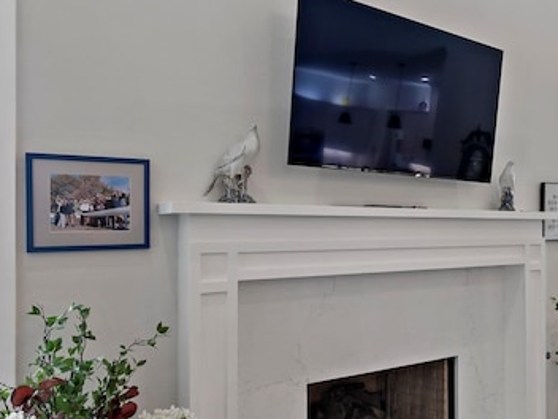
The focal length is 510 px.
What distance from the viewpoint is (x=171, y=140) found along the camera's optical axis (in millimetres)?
1934

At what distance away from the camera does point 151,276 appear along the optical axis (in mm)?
1885

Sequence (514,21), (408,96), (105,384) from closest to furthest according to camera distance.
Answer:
1. (105,384)
2. (408,96)
3. (514,21)

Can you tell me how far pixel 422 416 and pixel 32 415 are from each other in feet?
5.80

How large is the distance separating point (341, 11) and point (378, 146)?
0.56 m

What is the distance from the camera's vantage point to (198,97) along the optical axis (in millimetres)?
1975

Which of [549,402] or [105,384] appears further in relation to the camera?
[549,402]

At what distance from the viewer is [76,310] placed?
1618mm

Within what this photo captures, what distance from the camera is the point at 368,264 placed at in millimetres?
2093

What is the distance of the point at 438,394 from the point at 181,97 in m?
1.86

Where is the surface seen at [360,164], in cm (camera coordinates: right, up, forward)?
(35, 19, 214)

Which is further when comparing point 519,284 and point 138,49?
point 519,284

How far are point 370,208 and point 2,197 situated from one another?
125cm

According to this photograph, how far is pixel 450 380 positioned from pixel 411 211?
39.0 inches

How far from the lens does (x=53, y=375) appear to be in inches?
60.6

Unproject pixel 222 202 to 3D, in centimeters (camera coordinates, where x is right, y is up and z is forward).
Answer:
(-19, 2, 190)

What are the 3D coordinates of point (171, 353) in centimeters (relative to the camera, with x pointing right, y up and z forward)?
(-37, -51, 190)

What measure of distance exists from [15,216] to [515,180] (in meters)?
2.38

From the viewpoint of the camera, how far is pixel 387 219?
2.13 meters

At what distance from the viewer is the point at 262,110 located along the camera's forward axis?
2091mm

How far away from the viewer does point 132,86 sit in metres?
1.88

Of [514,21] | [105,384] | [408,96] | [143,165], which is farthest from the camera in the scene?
[514,21]

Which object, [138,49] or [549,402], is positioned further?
[549,402]
